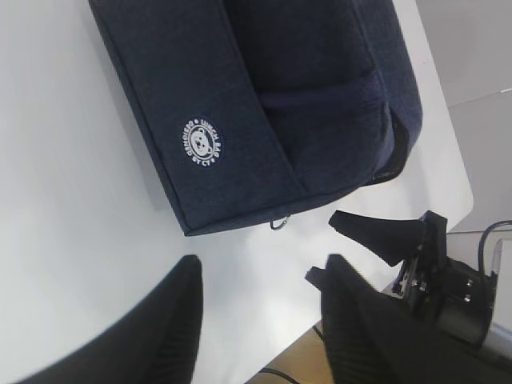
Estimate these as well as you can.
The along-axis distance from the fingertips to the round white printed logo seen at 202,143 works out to 159 millimetres.
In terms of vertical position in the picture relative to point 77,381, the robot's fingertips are further up.
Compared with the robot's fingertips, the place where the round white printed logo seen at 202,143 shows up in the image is higher.
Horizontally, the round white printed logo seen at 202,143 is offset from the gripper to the left.
